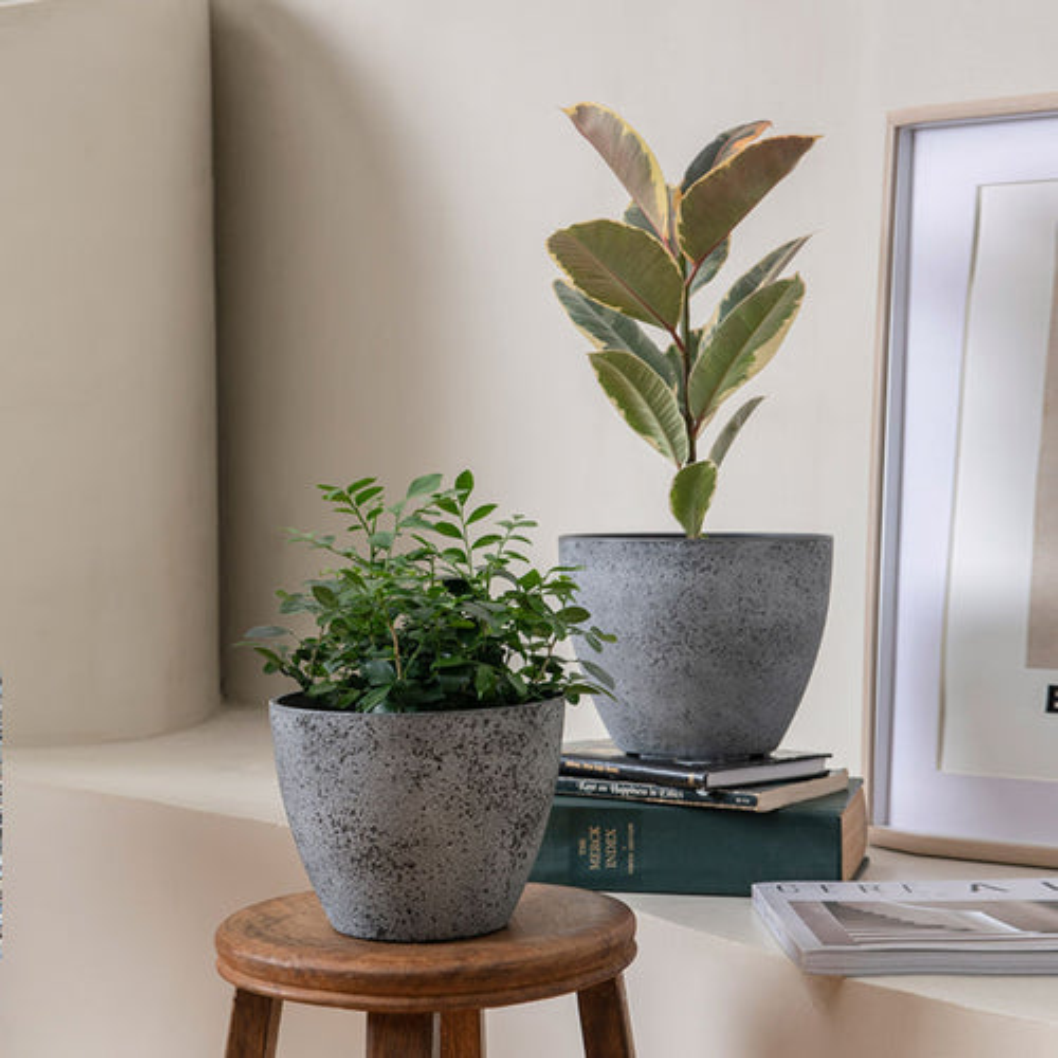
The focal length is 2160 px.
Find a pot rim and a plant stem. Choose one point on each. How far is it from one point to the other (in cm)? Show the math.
Pot rim: at (400, 716), depth: about 140.6 cm
Plant stem: at (686, 369), depth: about 173.1 cm
Gap in the image plane: about 32.6 cm
Depth gap = 173.1 - 140.6 = 32.5 cm
Total distance = sqrt(gap in the image plane^2 + depth gap^2) = sqrt(32.6^2 + 32.5^2) = 46.0 cm
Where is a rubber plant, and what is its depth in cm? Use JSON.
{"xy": [667, 290], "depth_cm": 167.9}
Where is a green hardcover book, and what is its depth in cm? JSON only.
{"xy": [701, 843], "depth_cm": 164.3}
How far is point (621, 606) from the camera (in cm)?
169.5
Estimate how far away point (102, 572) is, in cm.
229.6
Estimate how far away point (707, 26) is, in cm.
205.8
